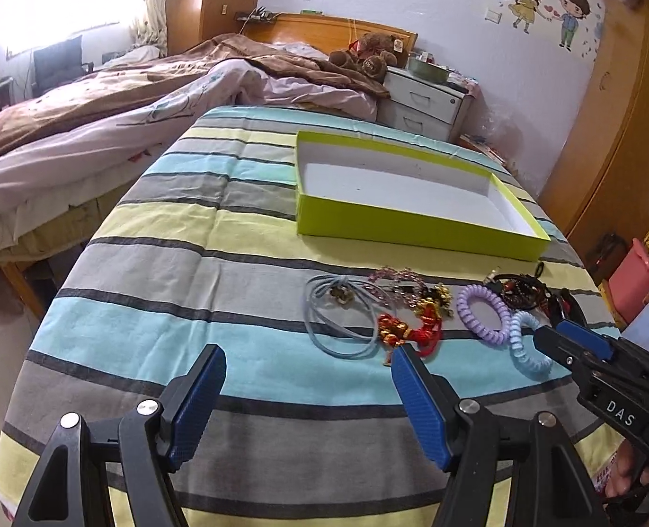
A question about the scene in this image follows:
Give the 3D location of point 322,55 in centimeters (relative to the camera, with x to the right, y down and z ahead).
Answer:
(0.5, -126.8, 144.3)

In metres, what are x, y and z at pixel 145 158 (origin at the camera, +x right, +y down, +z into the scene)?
(-0.419, -0.253, 0.562)

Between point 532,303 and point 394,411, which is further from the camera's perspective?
point 532,303

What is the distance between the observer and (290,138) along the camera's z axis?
14.34 inches

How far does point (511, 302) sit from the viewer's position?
0.211 m

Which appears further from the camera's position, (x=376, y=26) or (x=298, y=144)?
(x=376, y=26)

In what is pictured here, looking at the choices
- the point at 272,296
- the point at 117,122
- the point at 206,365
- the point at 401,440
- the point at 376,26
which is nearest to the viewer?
the point at 206,365

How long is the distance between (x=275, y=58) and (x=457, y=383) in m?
1.395

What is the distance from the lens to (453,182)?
358 mm

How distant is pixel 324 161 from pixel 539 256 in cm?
27.6

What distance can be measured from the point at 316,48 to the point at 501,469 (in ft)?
7.283

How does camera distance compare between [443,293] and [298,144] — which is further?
[298,144]

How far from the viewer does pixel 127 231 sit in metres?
0.183

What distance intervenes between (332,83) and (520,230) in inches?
42.82

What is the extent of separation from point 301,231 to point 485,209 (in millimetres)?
257

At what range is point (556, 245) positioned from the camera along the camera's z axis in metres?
0.320

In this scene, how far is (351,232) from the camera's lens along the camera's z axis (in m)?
0.223

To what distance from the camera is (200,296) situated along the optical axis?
0.163 meters

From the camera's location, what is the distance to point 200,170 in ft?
0.858

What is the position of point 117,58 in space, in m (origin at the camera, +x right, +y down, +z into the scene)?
(-1.732, -1.786, 1.529)

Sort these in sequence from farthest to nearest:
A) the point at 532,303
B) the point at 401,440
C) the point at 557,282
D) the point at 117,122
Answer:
the point at 117,122 > the point at 557,282 > the point at 532,303 > the point at 401,440

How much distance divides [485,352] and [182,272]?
8.33 inches

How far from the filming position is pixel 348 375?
0.147 m
